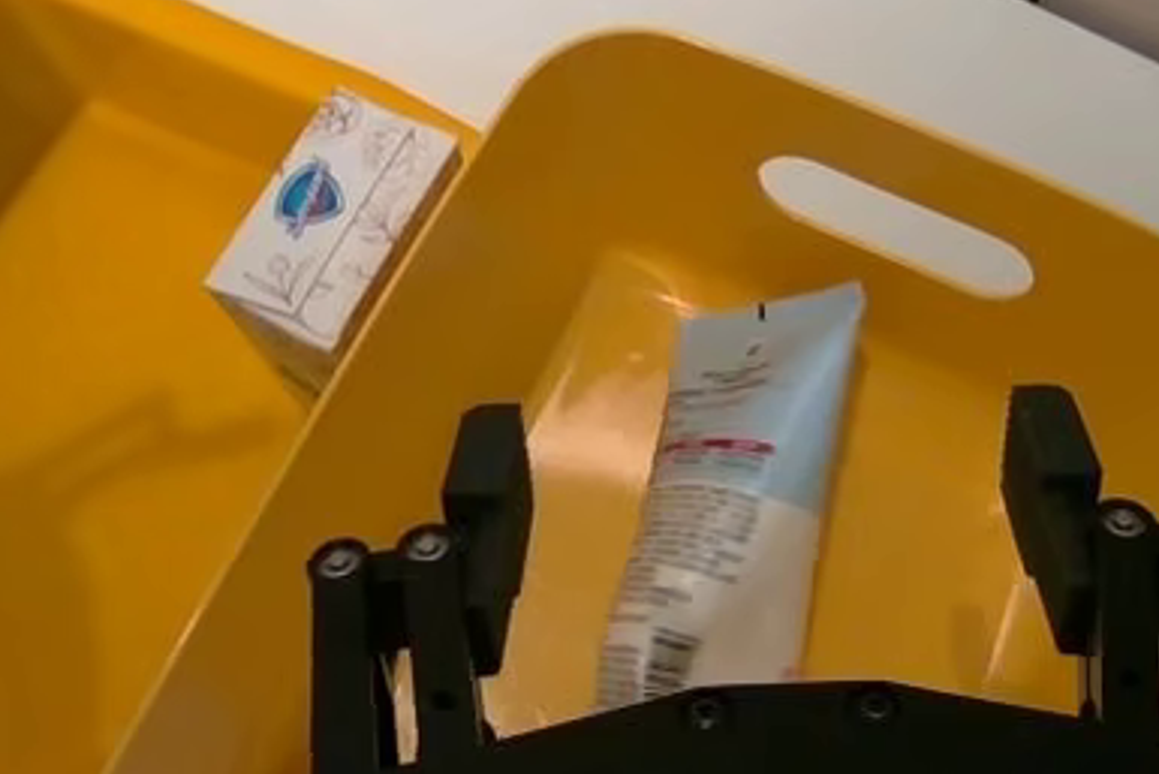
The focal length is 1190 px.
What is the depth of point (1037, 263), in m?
0.300
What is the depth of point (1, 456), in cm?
35.5
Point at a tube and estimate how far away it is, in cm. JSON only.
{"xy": [733, 504], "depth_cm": 33.2}
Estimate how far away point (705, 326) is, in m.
0.375
